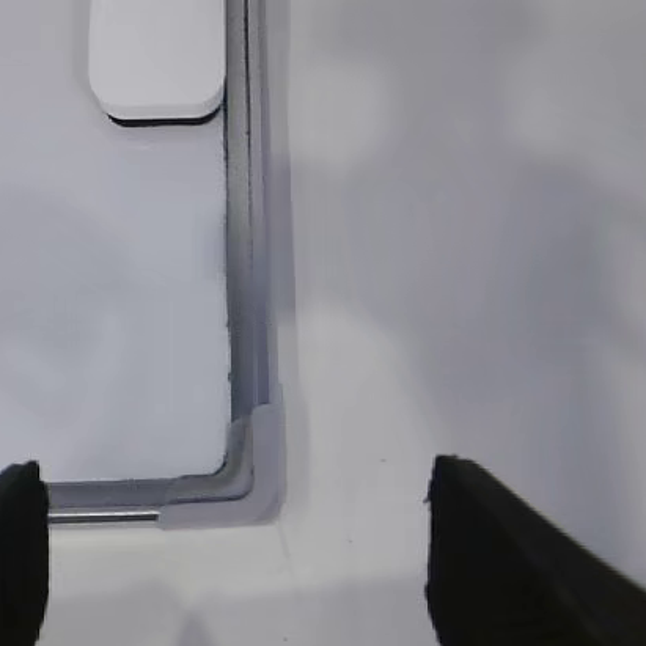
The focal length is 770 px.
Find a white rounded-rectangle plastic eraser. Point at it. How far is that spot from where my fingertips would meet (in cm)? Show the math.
Where the fingertips would meet: at (236, 510), depth ~ 12.1 cm
White rounded-rectangle plastic eraser: at (157, 51), depth ~ 34.6 cm
Forward = object depth - fingertip depth = 34.6 - 12.1 = 22.5 cm
Right of the fingertips ~ -3.7 cm
Down from the fingertips ~ -15.8 cm
Total distance = sqrt(forward**2 + right**2 + down**2) = sqrt(22.5**2 + (-3.7)**2 + (-15.8)**2) = 27.7 cm
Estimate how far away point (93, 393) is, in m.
0.324
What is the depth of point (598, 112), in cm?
36.5
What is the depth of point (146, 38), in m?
0.348
